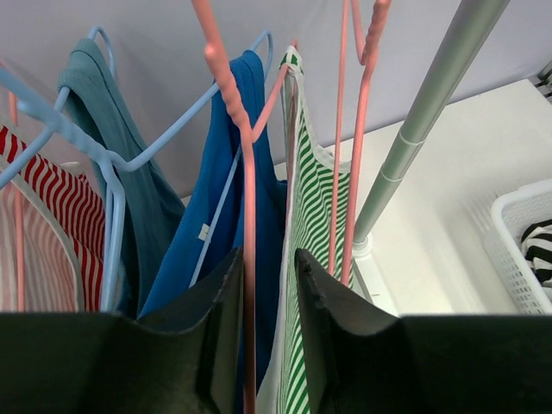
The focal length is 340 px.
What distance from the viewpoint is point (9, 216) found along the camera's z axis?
0.237 metres

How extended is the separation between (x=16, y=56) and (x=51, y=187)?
11.6 centimetres

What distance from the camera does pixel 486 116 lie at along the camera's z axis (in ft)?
2.141

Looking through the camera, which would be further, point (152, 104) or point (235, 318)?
point (152, 104)

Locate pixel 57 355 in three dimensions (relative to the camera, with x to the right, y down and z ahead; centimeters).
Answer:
(-2.1, 1.4, 3.1)

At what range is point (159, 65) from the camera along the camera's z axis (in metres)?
0.341

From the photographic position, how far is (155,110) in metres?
0.392

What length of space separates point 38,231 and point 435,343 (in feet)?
0.979

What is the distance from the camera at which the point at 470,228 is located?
0.561 m

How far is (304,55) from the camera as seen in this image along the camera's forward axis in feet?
1.334

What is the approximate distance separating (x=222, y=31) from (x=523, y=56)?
23.59 inches

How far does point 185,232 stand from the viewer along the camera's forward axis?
0.722 ft

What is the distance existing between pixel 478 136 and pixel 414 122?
49.5cm

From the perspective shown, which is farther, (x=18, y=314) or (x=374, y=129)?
(x=374, y=129)

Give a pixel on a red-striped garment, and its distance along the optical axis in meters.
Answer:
(60, 198), 0.291 meters

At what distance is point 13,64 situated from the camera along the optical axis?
288 millimetres

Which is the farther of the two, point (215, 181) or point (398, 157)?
point (398, 157)

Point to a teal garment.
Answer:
[129,177]

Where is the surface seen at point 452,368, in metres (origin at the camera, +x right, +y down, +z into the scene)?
(0.016, 0.015, 0.031)

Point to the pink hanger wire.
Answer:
(249, 198)

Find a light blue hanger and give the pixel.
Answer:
(112, 164)
